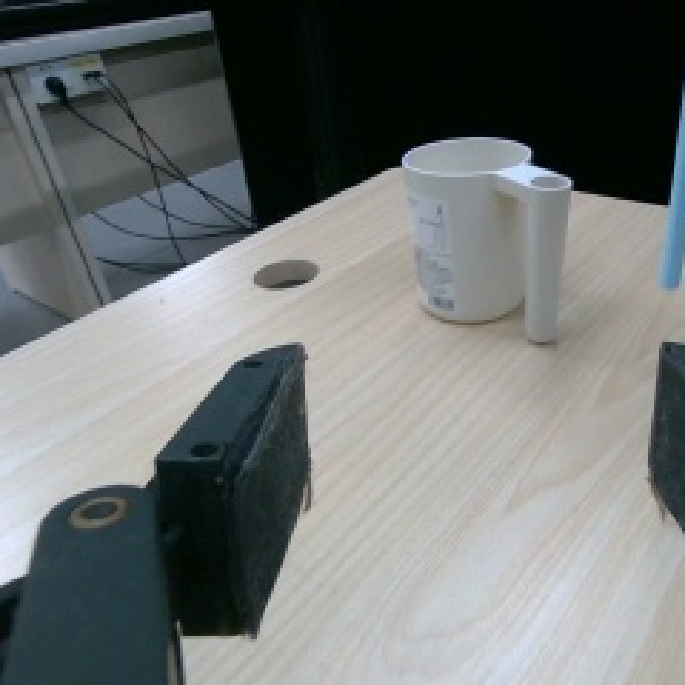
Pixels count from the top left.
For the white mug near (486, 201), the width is 8.7 cm.
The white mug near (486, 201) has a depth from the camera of 33.8 cm.
